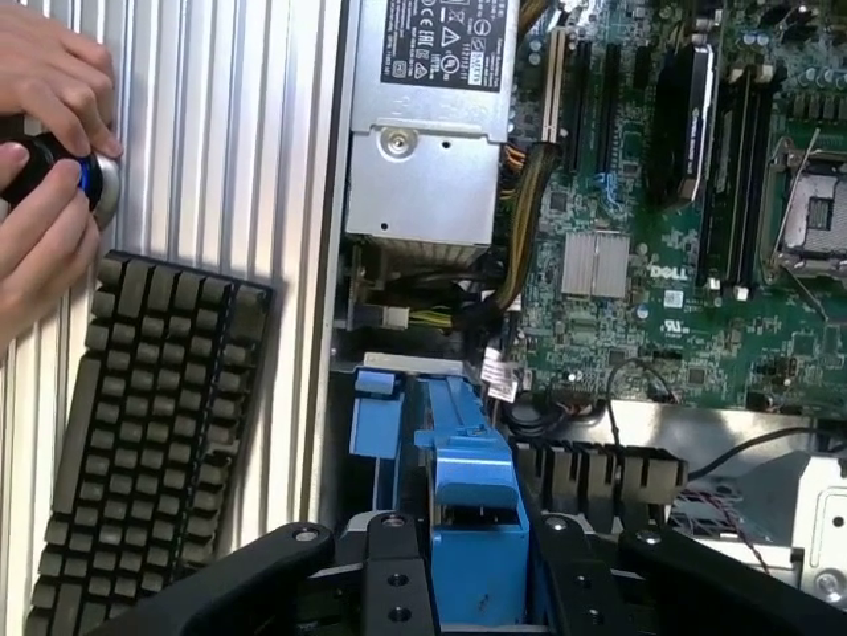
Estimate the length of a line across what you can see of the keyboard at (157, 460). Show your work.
True size ≈ 12.1 cm
Edge pixels: (63, 441), (229, 475)
Apparent size = √((229 − 63)² + (475 − 441)²) = 169 px
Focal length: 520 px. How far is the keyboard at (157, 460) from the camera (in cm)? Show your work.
Depth = focal length × true size / apparent size = 520 × 12.1 / 169 = 37.2 cm
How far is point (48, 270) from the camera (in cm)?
35.2
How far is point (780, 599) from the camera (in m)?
0.081
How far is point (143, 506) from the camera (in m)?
0.368
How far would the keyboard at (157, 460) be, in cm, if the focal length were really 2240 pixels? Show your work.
Depth = focal length × true size / apparent size = 2240 × 12.1 / 169 = 160.4 cm
